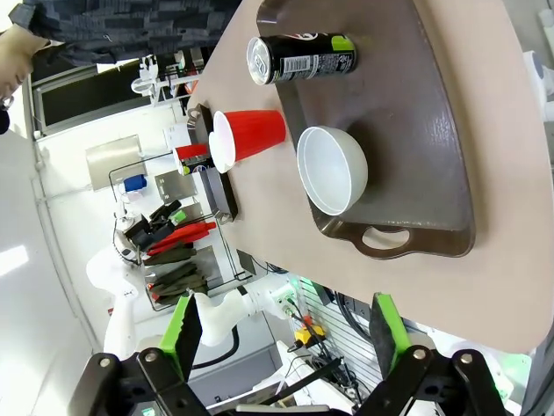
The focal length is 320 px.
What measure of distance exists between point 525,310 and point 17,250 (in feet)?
12.244

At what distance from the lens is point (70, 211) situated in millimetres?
3700

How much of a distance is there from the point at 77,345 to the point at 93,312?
0.687 m

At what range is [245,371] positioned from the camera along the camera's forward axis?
4876 mm

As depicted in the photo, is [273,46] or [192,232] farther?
[192,232]

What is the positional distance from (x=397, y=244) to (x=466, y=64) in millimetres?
227

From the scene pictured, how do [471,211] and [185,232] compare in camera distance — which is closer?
[471,211]

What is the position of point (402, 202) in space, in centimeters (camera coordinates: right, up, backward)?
(14.6, 0.7, -35.2)

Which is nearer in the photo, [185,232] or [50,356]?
[50,356]

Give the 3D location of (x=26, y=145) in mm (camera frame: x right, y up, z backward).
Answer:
(-3284, 833, -3213)

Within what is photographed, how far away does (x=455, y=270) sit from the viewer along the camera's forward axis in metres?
0.309

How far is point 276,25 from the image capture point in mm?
457

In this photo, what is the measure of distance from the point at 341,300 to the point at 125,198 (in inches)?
153.51

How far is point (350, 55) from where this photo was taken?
329 mm

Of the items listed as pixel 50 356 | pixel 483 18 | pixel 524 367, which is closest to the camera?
pixel 483 18

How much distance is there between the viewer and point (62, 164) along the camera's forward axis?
3.652 metres

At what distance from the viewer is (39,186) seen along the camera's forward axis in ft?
11.264

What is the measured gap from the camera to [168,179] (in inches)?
165.84

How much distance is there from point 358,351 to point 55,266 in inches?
156.23

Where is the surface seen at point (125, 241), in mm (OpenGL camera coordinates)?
(-393, -85, -758)

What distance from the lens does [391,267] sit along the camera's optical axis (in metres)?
0.411

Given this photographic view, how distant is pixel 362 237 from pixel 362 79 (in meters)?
0.204

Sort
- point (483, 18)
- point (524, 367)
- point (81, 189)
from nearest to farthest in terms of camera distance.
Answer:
point (483, 18)
point (524, 367)
point (81, 189)
